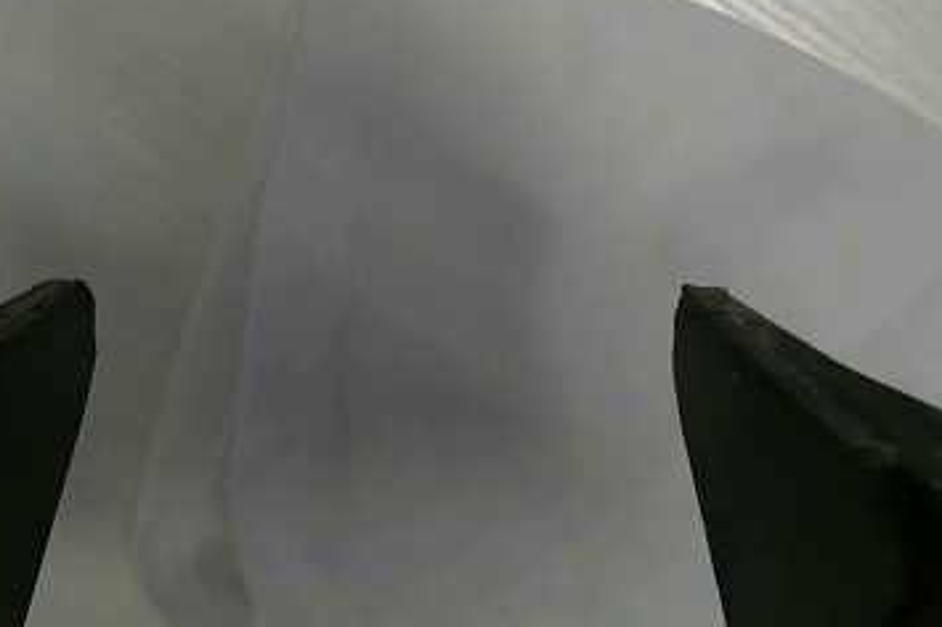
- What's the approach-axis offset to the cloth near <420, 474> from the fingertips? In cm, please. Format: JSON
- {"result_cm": 0.9}
